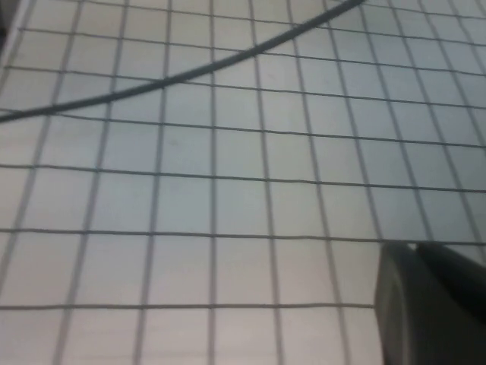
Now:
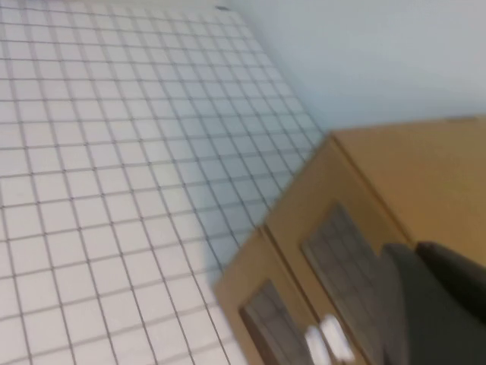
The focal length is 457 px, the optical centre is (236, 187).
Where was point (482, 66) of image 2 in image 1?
out of view
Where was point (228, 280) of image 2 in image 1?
out of view
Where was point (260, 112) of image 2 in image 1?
out of view
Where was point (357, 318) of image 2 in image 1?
out of view
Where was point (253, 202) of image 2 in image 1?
out of view
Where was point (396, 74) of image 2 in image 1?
out of view
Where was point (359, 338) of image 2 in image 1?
out of view
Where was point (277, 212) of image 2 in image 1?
out of view
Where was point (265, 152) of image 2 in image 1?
out of view
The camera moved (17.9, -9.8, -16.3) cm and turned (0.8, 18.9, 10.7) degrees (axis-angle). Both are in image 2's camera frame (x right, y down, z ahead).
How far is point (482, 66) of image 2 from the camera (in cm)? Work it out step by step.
Match in image 1: out of view, so can't triangulate
Depth ≈ 61.5 cm
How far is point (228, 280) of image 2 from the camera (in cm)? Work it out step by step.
Match in image 1: out of view, so can't triangulate
Depth ≈ 54.8 cm
